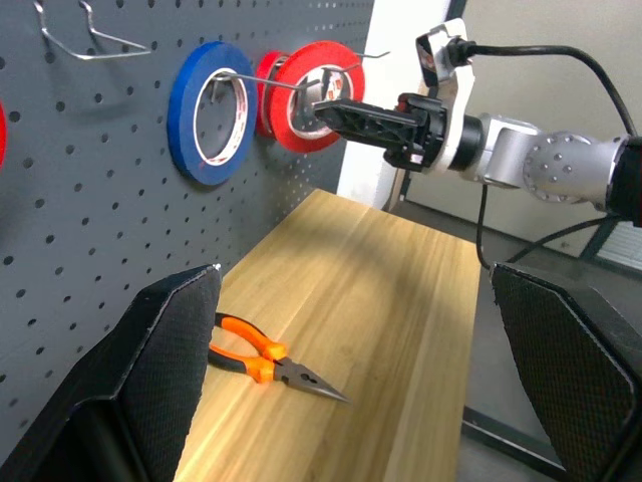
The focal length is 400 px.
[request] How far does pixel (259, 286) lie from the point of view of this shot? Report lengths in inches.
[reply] 17.4in
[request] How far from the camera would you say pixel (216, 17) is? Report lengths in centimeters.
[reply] 29.7cm
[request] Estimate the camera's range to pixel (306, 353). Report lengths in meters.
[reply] 0.383m
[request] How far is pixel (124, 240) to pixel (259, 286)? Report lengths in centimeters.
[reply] 17.6cm
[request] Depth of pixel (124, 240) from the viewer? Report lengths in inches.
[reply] 11.6in
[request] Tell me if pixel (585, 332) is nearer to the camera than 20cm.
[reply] yes
